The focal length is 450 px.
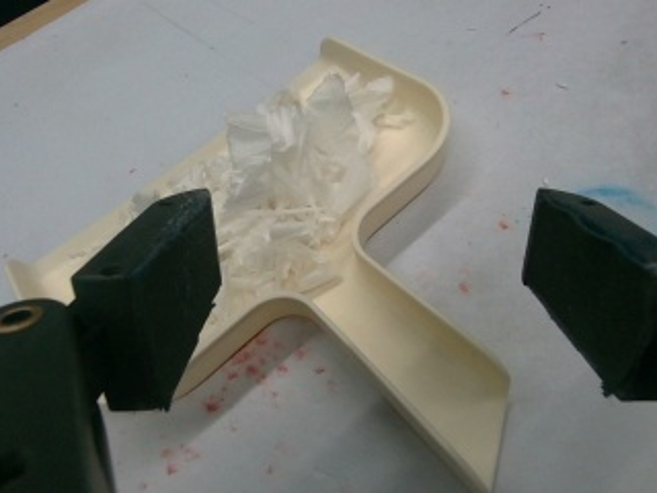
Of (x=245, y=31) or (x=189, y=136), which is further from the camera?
(x=245, y=31)

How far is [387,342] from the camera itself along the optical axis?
0.479ft

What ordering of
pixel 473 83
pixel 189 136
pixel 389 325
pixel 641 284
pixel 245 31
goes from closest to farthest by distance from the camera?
1. pixel 641 284
2. pixel 389 325
3. pixel 473 83
4. pixel 189 136
5. pixel 245 31

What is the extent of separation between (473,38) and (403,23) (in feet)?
0.134

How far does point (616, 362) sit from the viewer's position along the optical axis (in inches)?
2.97

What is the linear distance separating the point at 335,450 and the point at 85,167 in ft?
0.630

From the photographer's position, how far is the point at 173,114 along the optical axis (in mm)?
242

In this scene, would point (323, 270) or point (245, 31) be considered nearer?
point (323, 270)

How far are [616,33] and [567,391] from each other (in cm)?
17.0

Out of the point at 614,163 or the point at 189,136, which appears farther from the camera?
the point at 189,136

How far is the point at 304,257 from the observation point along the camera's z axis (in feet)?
0.521

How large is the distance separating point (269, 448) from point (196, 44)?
0.787 feet

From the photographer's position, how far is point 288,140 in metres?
0.161

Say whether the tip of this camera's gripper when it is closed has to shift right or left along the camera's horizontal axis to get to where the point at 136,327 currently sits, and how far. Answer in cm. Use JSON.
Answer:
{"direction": "left", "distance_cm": 4.1}

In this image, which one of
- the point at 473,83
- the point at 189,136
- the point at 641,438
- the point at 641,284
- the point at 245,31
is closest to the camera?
the point at 641,284

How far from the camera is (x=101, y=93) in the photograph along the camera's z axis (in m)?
0.268

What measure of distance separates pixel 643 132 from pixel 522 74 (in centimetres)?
5.7

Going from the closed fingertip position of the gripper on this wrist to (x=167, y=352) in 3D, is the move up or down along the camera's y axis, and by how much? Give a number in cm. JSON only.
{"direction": "down", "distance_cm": 2.4}

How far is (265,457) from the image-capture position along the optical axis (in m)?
0.136

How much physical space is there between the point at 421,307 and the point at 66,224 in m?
0.171

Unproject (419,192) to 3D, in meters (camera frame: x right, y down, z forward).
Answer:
(0.036, -0.021, 0.173)

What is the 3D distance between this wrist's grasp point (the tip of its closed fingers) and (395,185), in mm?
56

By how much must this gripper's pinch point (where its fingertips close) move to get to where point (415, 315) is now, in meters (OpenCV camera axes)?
(0.019, 0.027, 0.040)

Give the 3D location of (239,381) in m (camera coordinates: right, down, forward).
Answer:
(-0.030, 0.045, 0.151)

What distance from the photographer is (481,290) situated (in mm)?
148

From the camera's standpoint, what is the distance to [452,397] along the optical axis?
13.2 cm

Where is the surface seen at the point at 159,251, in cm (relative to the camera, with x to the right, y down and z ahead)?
(-3.0, 0.1, 8.1)
